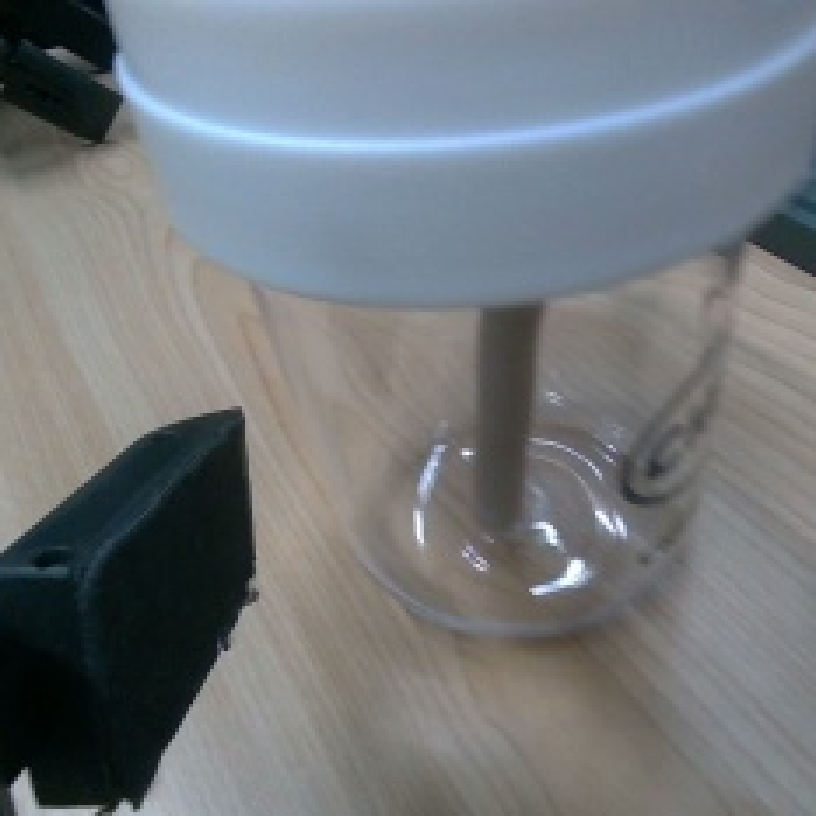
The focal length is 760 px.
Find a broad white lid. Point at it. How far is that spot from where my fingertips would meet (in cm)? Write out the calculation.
Where the fingertips would meet: at (538, 478), depth ≈ 11.2 cm
Broad white lid: at (425, 152), depth ≈ 7.4 cm
Ahead = object depth - fingertip depth = 7.4 - 11.2 = -3.8 cm
Right of the fingertips ≈ -1.4 cm
Down from the fingertips ≈ -3.5 cm
Straight-line distance = √(ahead² + right² + down²) = √((-3.8)² + (-1.4)² + (-3.5)²) = 5.4 cm
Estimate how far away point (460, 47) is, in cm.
6.9
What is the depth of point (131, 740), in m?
0.067
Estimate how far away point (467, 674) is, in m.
0.138
